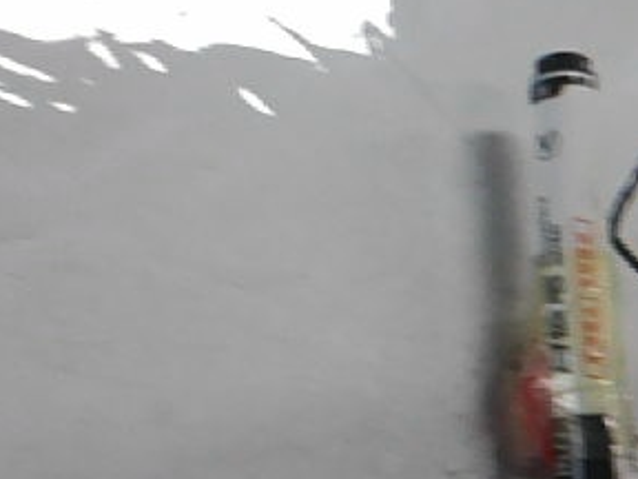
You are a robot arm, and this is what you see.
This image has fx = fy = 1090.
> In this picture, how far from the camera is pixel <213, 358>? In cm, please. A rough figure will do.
21 centimeters
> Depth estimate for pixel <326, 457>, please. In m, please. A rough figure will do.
0.21 meters
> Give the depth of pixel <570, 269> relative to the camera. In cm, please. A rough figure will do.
22 centimeters
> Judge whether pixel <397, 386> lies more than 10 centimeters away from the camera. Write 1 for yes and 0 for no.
1
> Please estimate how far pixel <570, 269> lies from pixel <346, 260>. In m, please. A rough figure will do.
0.05 meters
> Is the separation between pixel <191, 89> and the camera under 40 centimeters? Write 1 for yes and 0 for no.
1
